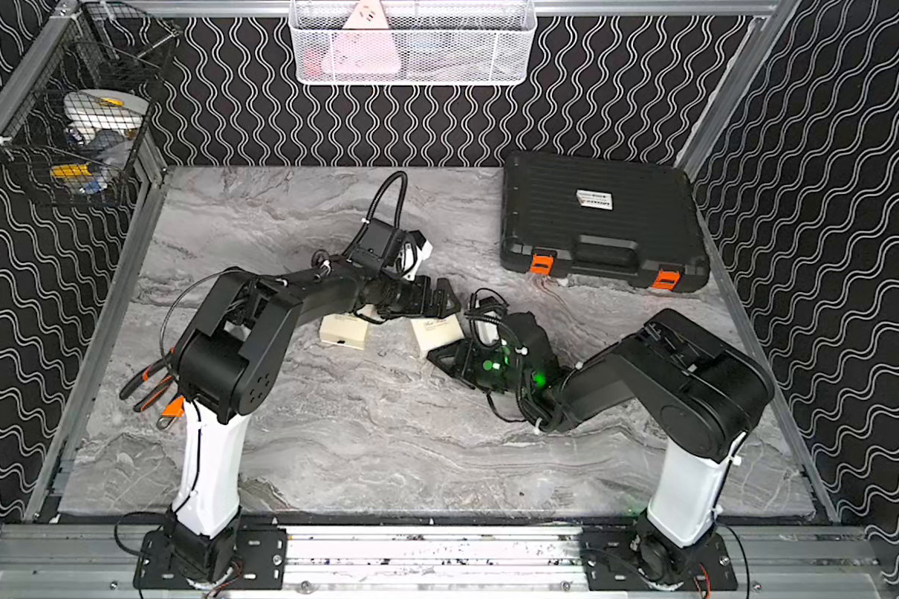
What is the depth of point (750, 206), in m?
1.035
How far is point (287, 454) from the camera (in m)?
0.857
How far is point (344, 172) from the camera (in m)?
1.229
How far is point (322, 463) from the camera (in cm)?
84.7
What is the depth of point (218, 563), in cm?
66.3
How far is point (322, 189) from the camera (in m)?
1.199
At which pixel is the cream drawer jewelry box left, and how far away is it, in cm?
(336, 328), 95.5 cm
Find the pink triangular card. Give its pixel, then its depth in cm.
(368, 46), 87.8 cm
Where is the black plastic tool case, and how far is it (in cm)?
(562, 216), 106.5 cm
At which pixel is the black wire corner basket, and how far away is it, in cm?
(73, 128), 84.5 cm
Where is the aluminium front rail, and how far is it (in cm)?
(796, 562), 77.3 cm
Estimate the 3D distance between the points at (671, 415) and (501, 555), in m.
0.400
